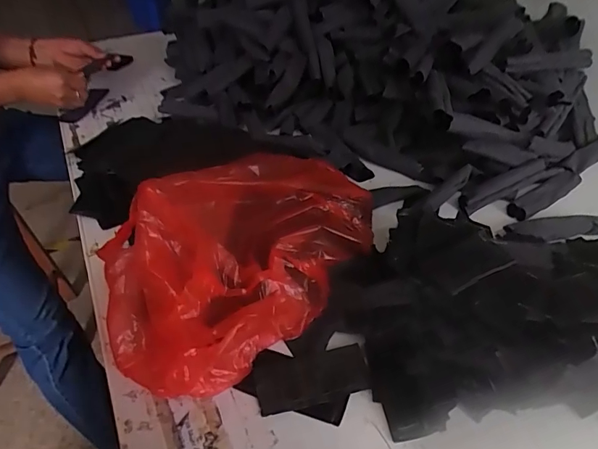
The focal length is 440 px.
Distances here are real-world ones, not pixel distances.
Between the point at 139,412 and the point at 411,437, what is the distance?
0.877 ft

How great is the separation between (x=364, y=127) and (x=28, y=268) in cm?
77.0

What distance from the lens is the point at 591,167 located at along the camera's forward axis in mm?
742

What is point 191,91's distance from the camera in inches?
39.32

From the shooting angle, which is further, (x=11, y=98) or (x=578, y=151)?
(x=11, y=98)

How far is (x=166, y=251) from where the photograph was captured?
1.480ft

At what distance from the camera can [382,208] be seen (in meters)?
0.668

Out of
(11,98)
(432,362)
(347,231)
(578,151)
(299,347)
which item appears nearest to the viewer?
(432,362)

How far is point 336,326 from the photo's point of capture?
48.2 cm

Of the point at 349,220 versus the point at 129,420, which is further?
the point at 349,220

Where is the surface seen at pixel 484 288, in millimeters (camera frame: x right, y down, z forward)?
(196, 67, 457)

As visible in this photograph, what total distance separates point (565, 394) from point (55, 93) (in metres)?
0.962

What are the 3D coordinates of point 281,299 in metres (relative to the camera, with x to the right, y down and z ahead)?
(-0.017, 0.074, 0.429)

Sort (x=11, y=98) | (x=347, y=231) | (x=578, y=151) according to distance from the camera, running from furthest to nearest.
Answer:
1. (x=11, y=98)
2. (x=578, y=151)
3. (x=347, y=231)

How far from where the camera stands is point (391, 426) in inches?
16.01

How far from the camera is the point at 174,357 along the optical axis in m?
0.404

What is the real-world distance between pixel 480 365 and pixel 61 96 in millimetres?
879

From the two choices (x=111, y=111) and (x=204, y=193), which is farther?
(x=111, y=111)

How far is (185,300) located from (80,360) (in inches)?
31.44

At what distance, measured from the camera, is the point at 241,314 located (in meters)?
0.428

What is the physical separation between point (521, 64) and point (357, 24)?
1.000ft

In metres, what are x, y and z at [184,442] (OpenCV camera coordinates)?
(-0.109, 0.207, 0.416)

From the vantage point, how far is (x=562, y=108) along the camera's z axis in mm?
739
